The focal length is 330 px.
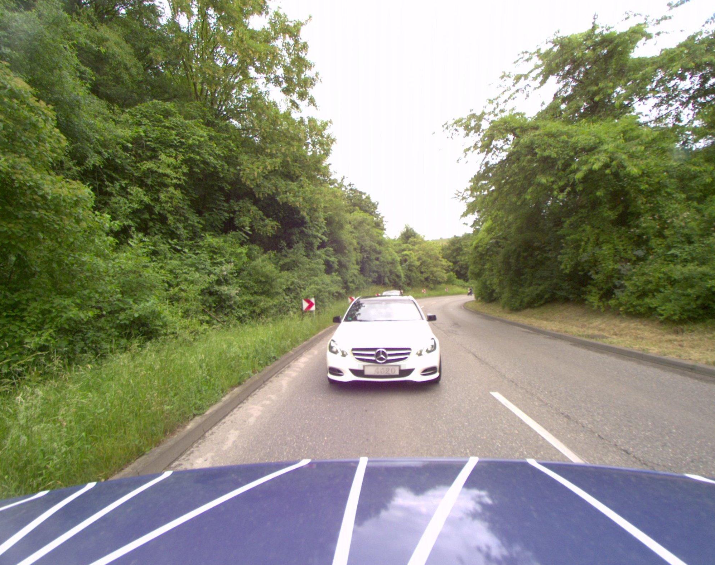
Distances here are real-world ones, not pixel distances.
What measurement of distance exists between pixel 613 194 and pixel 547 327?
15.8ft

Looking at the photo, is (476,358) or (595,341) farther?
(595,341)

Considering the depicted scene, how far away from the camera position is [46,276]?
407 centimetres

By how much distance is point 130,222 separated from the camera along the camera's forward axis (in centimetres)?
845

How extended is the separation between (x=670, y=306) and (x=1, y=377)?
520 inches

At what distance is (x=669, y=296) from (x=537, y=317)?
266 inches

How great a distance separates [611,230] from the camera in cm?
996

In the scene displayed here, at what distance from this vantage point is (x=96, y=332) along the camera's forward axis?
6.25 m

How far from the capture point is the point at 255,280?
11855 millimetres

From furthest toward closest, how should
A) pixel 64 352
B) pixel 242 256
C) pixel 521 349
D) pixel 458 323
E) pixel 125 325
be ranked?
1. pixel 458 323
2. pixel 242 256
3. pixel 521 349
4. pixel 125 325
5. pixel 64 352

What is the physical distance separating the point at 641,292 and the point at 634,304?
0.38 metres

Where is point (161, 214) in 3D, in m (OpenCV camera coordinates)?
(-5.46, -1.87, 9.27)

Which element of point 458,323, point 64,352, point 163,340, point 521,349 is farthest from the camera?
point 458,323

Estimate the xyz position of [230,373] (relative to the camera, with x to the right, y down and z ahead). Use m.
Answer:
(-2.01, 1.44, 5.14)

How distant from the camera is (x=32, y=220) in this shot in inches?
143

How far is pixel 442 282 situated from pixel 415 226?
1379 cm

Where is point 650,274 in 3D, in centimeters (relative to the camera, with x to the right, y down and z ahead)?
(803, -21, 879)

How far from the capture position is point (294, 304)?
46.2 ft

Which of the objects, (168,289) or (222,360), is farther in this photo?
(168,289)

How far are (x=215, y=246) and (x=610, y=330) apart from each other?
12694 millimetres

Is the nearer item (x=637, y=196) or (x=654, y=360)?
(x=654, y=360)

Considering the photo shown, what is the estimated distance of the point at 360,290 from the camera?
112ft

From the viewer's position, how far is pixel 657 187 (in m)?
9.22
